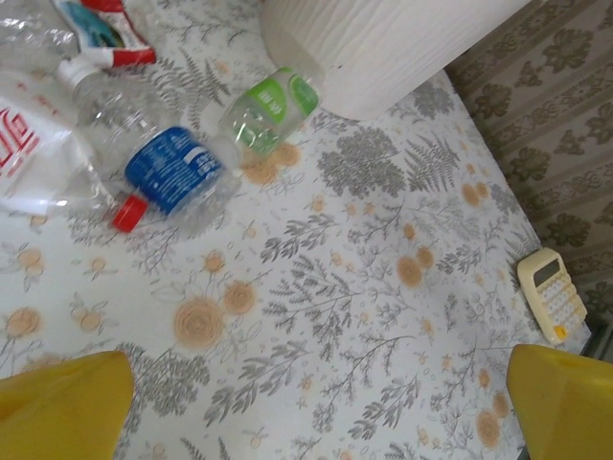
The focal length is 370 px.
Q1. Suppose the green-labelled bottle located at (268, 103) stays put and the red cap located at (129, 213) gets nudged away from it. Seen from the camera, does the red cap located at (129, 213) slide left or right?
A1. left

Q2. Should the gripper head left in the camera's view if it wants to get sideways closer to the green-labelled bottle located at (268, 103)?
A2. yes

